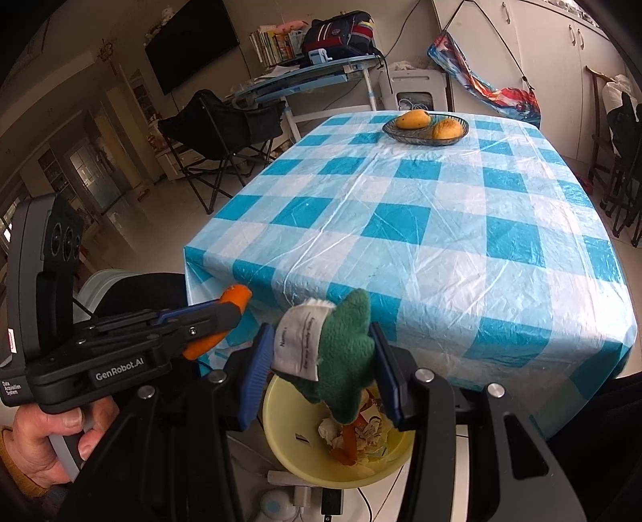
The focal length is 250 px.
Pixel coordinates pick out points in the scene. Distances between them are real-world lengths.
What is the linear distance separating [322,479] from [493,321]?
10.03 inches

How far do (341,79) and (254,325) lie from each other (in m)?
1.126

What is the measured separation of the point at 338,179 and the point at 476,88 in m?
1.122

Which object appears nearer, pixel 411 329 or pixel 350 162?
pixel 411 329

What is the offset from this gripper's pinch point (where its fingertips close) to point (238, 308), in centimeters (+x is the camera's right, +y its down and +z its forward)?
(-5.7, -1.0, 3.2)

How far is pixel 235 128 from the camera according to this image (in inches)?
36.79

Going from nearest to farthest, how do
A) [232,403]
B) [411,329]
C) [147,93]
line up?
[232,403]
[411,329]
[147,93]

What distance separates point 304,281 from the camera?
19.4cm

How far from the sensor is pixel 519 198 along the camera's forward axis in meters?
0.186

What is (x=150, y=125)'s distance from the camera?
2.005m

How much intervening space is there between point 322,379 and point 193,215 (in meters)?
1.781

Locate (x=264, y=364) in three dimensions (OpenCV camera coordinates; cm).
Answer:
(-2.2, 3.8, 9.2)

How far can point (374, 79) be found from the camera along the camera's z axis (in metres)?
1.052

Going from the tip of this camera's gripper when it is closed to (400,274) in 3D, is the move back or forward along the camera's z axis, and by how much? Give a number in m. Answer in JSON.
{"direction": "forward", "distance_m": 0.042}

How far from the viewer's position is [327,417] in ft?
1.442

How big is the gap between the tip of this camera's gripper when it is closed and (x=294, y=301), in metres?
0.080

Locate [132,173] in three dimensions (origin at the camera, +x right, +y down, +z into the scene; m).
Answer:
(-3.399, -1.738, 3.260)

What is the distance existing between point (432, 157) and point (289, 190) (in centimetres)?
20.0

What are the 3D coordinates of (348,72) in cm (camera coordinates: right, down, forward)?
(13.2, -90.0, 86.3)

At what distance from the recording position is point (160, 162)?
216.6 cm

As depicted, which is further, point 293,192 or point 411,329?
point 293,192

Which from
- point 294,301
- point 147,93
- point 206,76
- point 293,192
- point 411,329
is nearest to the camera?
point 411,329

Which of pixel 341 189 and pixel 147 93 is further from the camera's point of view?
pixel 147 93

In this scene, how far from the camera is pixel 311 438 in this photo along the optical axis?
1.212 feet

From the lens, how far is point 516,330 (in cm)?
11.5

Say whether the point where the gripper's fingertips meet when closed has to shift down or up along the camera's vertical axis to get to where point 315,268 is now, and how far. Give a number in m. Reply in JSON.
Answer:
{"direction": "up", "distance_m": 0.037}

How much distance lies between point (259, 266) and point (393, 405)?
0.584ft
